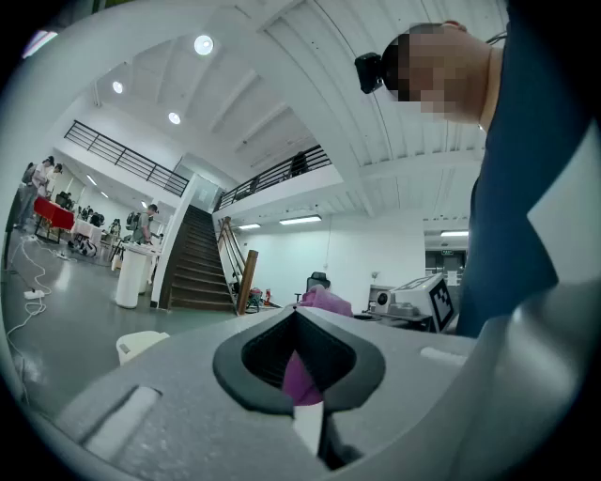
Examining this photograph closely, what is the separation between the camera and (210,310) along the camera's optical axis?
2.11m

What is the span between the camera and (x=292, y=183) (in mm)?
2649

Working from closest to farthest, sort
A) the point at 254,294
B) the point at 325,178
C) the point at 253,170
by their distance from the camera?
the point at 325,178
the point at 254,294
the point at 253,170

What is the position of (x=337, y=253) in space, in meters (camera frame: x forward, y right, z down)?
(3.017, 0.834, 0.344)

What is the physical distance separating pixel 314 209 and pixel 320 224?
454 mm

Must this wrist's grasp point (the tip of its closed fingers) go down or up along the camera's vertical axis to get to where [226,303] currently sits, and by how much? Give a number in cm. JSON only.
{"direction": "down", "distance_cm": 122.5}

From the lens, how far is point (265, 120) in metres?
4.34

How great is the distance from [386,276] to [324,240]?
5.130 ft

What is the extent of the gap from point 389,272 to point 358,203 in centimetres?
148.2

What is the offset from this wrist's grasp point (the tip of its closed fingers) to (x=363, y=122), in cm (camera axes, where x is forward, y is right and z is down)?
(113.4, 71.1, -133.3)

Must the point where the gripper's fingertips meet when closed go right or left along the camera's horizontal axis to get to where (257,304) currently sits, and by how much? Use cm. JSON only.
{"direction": "left", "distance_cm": 94.5}

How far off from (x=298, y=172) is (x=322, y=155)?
2.247 ft

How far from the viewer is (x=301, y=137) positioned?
4911 mm

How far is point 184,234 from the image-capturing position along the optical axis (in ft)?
5.78

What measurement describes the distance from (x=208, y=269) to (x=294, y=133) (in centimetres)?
544.4

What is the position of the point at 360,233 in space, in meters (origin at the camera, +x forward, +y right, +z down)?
(2.840, 1.277, -0.083)

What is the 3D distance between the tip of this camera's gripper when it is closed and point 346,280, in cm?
286.8

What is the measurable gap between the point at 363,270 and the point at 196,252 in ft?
12.52

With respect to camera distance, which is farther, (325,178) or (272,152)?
(272,152)

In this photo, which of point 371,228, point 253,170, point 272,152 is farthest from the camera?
point 253,170

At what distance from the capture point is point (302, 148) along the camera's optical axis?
531.3 cm

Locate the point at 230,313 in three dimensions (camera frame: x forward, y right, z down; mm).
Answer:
(2282, -1263, 1400)

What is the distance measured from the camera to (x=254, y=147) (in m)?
5.67

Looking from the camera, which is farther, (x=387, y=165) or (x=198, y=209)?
(x=198, y=209)

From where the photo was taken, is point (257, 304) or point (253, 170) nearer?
point (257, 304)

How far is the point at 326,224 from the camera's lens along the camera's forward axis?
134.72 inches

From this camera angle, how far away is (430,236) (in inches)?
104.87
